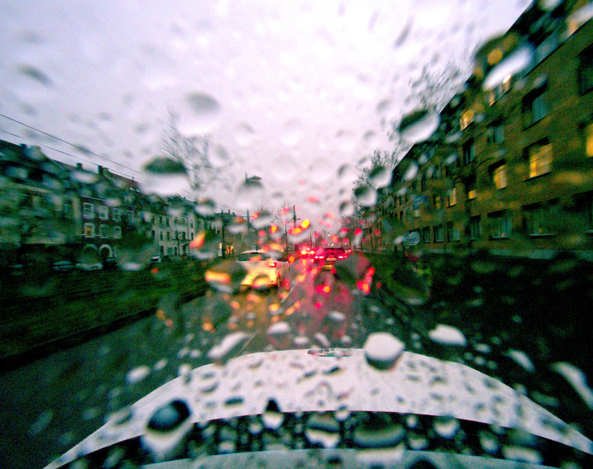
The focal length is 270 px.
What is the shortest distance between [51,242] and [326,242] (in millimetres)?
43062

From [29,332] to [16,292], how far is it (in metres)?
11.9

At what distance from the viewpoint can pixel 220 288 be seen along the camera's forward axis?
925cm

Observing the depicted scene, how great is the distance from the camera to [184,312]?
6989 millimetres

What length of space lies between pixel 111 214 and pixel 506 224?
57318 millimetres

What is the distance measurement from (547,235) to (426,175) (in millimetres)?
11737

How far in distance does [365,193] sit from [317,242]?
40.5 ft

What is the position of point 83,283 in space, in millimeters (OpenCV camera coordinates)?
(-11887, 2804, 16720)

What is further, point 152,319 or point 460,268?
point 460,268

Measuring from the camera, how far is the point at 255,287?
9.16 metres

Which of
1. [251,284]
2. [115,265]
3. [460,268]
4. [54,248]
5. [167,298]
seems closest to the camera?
[167,298]

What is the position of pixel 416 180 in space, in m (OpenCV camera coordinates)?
(3.93, -1.74, 8.50)

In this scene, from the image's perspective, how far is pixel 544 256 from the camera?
46.4 feet

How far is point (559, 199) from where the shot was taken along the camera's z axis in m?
13.2

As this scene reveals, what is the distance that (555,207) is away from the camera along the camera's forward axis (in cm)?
1379

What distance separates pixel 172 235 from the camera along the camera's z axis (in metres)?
68.7

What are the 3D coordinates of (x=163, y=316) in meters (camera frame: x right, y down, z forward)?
(-3.08, 1.91, 6.69)

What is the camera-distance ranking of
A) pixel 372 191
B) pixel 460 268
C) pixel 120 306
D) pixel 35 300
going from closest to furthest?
pixel 120 306
pixel 35 300
pixel 460 268
pixel 372 191

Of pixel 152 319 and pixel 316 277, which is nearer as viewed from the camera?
pixel 152 319

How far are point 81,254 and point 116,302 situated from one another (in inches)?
1803

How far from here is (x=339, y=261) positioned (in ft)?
41.9

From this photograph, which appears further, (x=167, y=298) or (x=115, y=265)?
(x=115, y=265)

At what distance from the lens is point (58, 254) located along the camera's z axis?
41.2 m
